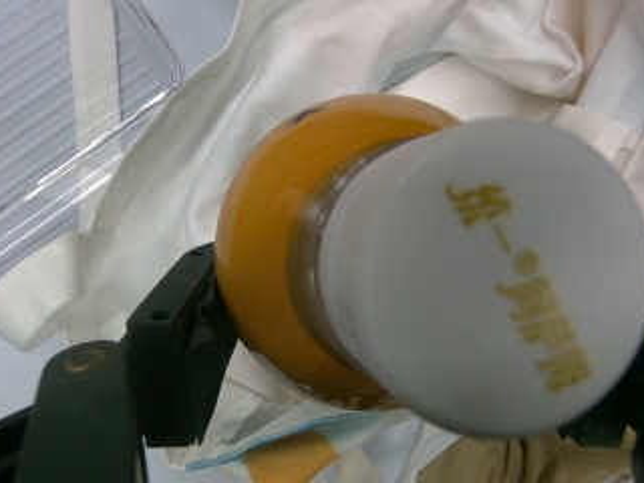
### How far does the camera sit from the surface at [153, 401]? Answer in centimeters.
around 7.3 cm

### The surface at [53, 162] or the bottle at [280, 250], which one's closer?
the bottle at [280, 250]

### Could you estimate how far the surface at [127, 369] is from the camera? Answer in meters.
around 0.067 m

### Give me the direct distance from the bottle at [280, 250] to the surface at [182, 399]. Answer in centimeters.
around 3.0 cm

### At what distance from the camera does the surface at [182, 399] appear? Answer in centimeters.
around 7.3 cm

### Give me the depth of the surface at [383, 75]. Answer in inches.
around 8.4 in

